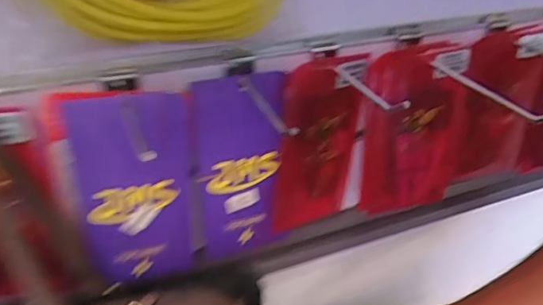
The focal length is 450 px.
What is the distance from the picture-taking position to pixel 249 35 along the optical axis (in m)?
0.31

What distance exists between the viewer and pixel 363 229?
52.5 centimetres

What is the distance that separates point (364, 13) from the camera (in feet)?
1.35

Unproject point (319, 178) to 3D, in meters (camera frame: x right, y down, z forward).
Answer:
(0.043, 0.024, 0.409)

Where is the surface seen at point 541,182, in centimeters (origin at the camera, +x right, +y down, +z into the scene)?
(36.8, 4.1, 61.3)

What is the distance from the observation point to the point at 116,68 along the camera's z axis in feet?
0.99

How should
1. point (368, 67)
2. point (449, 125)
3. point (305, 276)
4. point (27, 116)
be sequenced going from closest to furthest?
point (27, 116) → point (368, 67) → point (449, 125) → point (305, 276)

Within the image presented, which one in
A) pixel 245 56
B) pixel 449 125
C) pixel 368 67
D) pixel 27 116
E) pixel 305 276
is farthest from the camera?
pixel 305 276

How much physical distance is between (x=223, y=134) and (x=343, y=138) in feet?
0.37

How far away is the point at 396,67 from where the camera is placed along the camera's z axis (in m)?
0.38

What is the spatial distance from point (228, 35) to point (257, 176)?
13.9 cm

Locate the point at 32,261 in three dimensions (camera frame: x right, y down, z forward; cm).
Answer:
(-14.6, 6.7, 27.4)

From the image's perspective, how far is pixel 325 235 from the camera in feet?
1.65

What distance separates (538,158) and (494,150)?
65mm

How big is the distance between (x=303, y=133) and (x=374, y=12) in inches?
5.79

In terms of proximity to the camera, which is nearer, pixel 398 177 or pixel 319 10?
pixel 319 10

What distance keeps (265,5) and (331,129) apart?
141 mm

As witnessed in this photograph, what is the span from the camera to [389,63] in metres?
0.38

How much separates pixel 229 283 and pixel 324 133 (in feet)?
0.64

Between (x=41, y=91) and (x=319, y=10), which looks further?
(x=319, y=10)

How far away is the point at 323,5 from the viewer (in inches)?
13.65

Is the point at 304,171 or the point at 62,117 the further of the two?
the point at 304,171

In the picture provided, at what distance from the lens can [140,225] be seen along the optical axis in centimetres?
35.4
